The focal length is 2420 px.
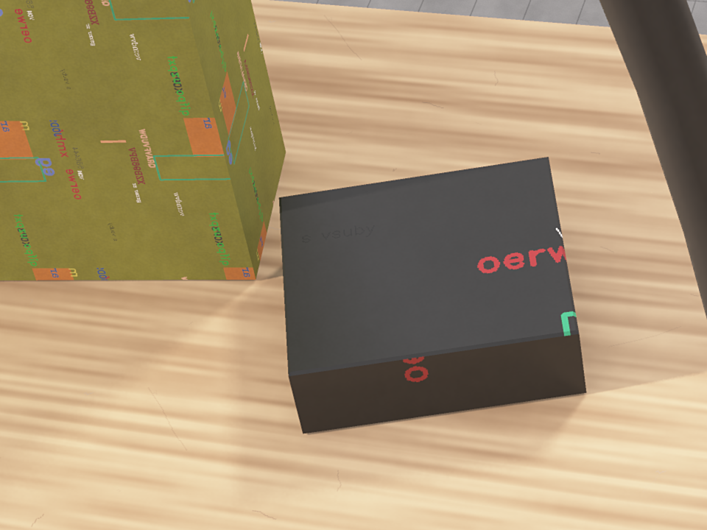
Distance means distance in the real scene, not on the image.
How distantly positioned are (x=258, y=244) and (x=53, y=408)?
0.081 meters

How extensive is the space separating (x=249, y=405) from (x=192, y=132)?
8.0cm

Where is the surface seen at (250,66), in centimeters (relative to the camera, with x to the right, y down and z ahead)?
(-3.1, -6.0, 72.7)

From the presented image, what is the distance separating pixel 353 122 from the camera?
77.9 cm

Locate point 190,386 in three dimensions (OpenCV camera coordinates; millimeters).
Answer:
(-48, 35, 707)

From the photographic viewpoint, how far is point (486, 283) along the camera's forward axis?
0.682 meters

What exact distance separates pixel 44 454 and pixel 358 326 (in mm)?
100

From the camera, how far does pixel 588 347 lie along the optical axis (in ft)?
2.279

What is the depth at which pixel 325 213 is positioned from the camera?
712 millimetres

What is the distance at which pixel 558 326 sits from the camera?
26.23 inches

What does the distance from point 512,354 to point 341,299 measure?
0.053m

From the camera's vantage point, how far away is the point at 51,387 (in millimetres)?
715

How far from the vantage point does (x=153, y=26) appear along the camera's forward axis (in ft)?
2.184

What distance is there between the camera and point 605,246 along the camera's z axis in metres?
0.722

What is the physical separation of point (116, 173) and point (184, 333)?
53 mm

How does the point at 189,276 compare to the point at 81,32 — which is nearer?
the point at 81,32

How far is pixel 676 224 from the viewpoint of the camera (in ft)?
2.376

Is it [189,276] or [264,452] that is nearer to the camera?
[264,452]

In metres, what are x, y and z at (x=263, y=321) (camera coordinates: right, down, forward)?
(-0.027, 0.017, 0.721)

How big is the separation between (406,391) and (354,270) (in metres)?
0.040
